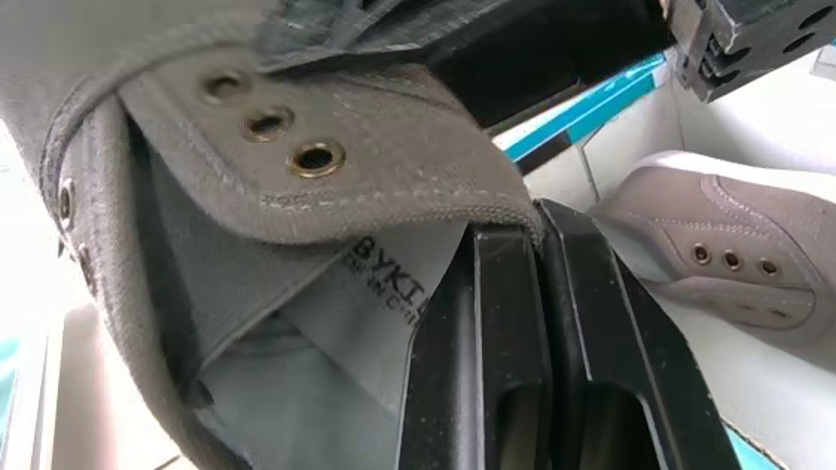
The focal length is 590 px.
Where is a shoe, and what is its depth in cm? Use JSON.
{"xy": [827, 265], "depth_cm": 18.4}
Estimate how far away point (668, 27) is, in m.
0.112
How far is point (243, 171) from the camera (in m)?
0.077
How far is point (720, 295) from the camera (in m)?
0.229
